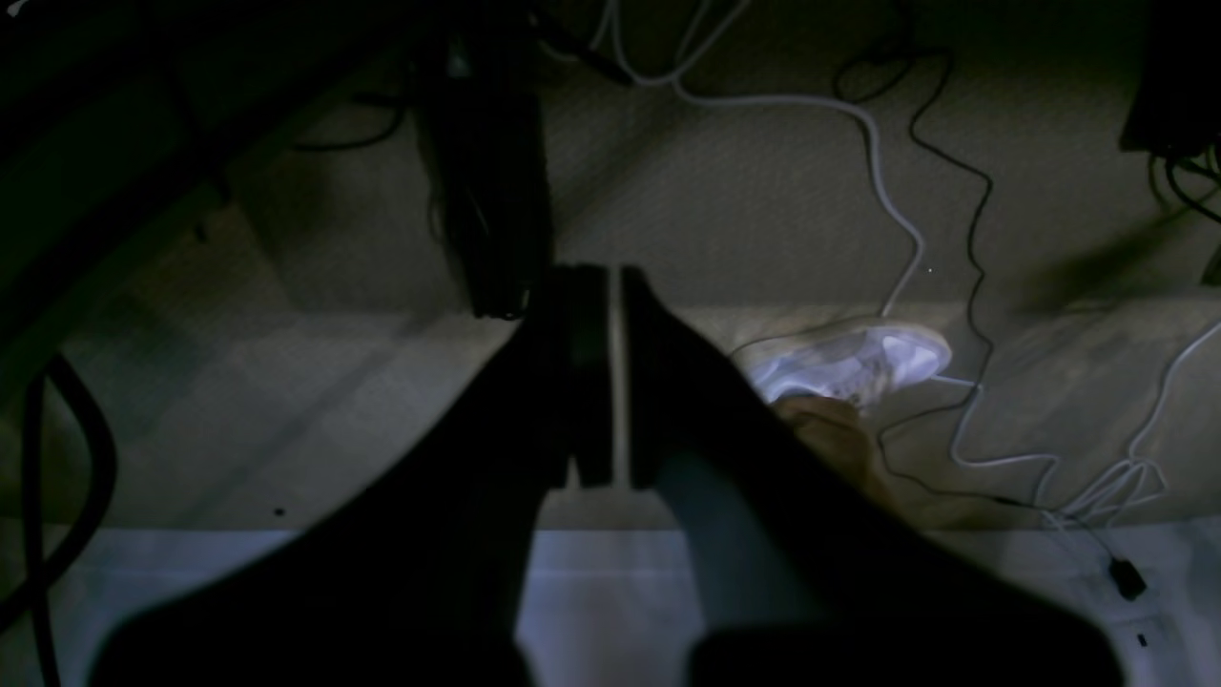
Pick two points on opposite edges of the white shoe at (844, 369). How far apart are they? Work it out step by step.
Real size ≈ 12.5 cm
Edge pixels: (834, 323), (852, 404)
Size in pixels = √((852 - 834)² + (404 - 323)²) = 83 px
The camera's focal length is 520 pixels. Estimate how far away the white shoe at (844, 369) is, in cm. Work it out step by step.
Distance from the camera = focal length · real size / size in pixels = 520 · 12.5 / 83 = 78.3 cm
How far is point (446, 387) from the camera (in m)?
0.87
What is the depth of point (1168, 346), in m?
0.85
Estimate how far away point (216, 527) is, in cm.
112.6
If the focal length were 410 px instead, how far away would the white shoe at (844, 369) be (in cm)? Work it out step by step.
Distance from the camera = focal length · real size / size in pixels = 410 · 12.5 / 83 = 61.7 cm
